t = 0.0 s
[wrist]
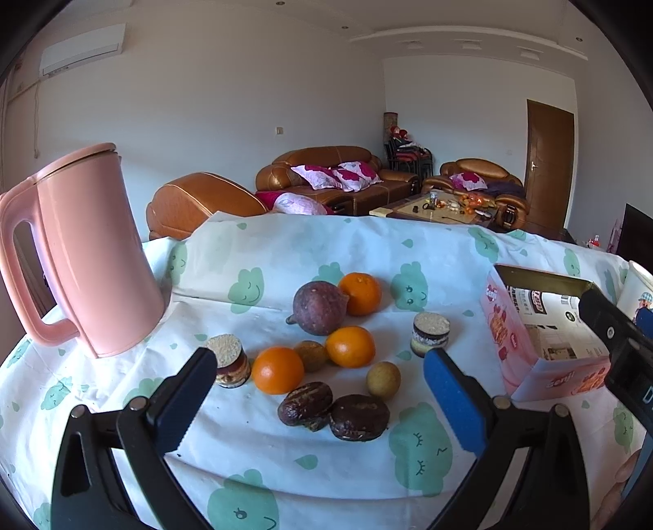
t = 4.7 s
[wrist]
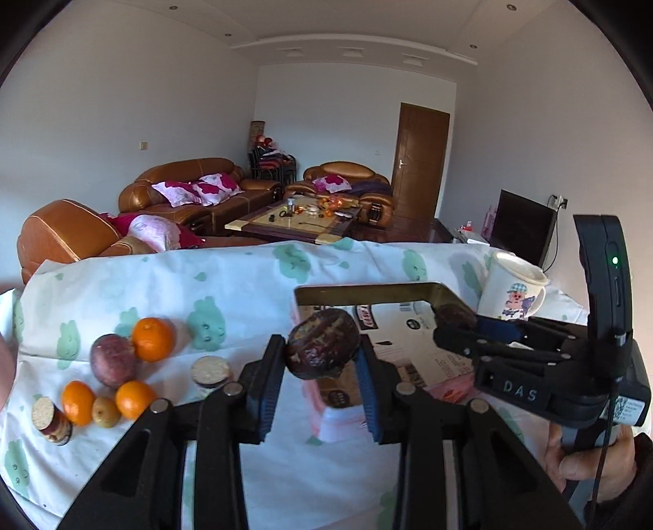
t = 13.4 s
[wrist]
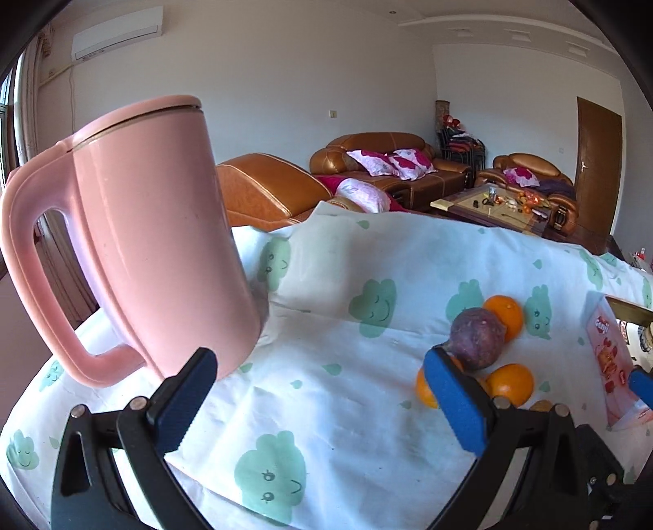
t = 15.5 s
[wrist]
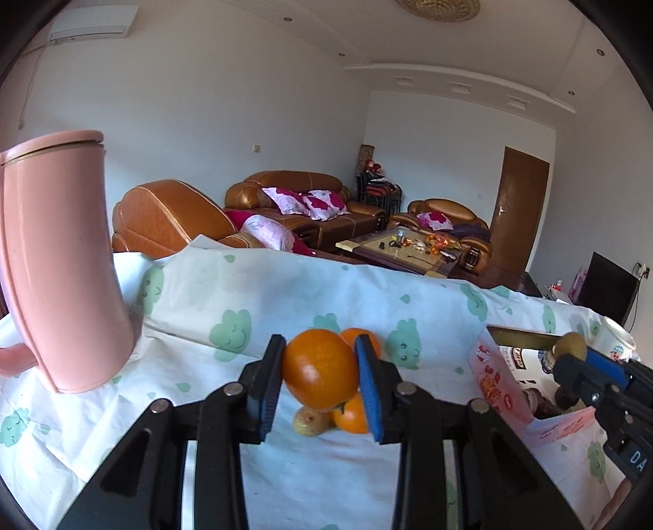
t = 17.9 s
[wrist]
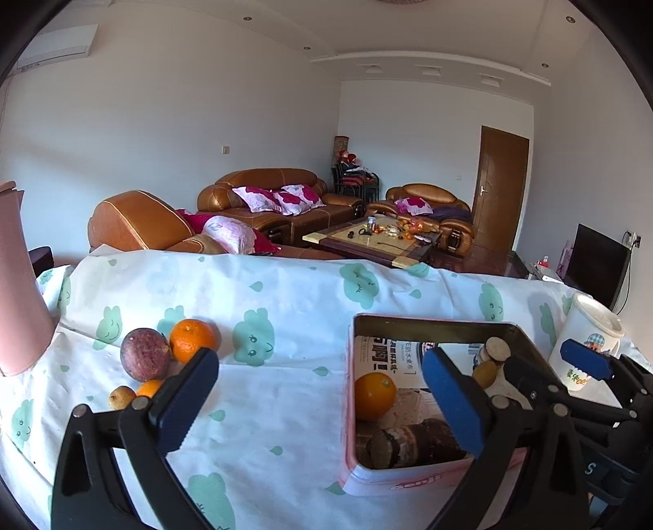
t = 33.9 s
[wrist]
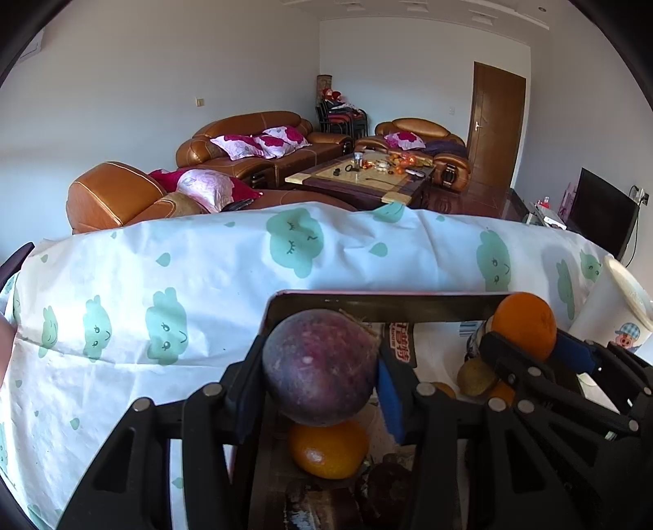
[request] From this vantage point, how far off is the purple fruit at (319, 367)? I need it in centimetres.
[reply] I'd estimate 8.2 cm.
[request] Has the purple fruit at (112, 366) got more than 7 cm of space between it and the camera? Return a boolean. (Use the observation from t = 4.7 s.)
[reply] true
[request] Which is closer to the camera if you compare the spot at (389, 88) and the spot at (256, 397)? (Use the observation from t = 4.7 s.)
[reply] That's the spot at (256, 397).
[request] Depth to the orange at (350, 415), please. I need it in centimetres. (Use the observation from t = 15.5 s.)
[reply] The depth is 16.3 cm.
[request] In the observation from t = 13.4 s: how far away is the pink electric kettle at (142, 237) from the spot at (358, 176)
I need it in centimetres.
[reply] Best guess: 215.2 cm.
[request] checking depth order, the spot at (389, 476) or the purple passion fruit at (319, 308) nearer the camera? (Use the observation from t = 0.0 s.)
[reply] It's the spot at (389, 476).
